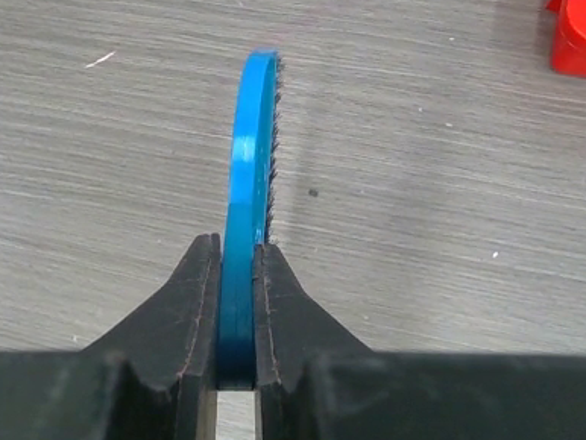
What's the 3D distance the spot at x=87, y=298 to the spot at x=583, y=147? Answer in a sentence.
The distance separating the spot at x=87, y=298 and the spot at x=583, y=147 is roughly 34.3 centimeters.
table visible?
yes
